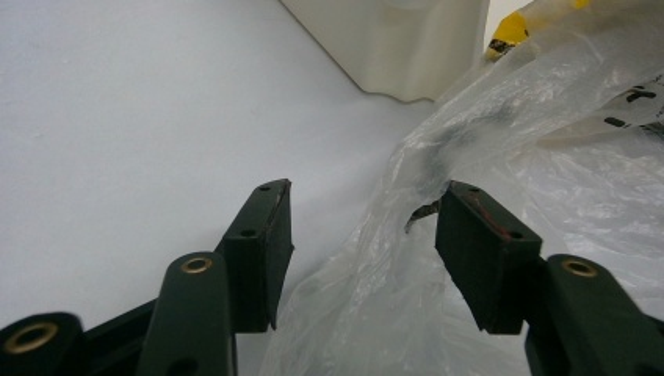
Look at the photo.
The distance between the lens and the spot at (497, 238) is 69 mm.
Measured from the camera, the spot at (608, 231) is 134 mm away.
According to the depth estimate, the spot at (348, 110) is 172 mm from the camera.
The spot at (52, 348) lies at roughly 49 mm from the camera.
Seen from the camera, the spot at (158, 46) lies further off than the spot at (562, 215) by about 63 mm.
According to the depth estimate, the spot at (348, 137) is 159 mm from the camera.
